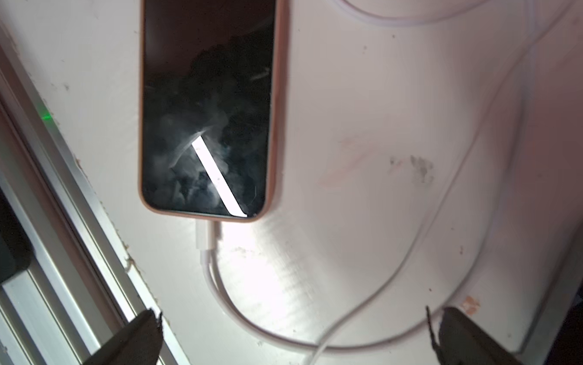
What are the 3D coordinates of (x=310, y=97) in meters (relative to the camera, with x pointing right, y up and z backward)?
(0.010, 0.043, -0.154)

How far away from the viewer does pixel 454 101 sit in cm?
14.7

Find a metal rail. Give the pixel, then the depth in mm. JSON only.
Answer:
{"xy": [65, 175], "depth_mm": 175}

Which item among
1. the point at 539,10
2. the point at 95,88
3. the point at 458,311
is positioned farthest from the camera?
the point at 95,88

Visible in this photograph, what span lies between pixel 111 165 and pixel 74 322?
94 millimetres

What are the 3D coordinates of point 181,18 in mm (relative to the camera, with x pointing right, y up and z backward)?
(-56, 78, -143)

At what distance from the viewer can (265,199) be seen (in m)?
0.154

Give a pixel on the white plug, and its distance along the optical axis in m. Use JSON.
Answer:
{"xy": [205, 238], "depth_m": 0.169}

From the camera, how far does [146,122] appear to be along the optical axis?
0.503 feet

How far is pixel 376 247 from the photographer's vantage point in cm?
16.2

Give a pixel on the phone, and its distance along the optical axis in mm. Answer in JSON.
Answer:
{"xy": [208, 63], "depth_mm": 146}

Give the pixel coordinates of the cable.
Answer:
(244,320)

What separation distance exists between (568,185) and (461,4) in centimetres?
10.2

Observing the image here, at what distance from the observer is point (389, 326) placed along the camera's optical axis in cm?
16.7

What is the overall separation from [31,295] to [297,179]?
0.177m

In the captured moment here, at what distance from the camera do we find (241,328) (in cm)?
17.6

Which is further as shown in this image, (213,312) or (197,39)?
(213,312)

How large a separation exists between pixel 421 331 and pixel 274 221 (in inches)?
3.89

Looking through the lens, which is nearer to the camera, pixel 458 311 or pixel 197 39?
pixel 458 311

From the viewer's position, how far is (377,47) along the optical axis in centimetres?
14.6

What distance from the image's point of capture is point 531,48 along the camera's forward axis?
5.50 inches
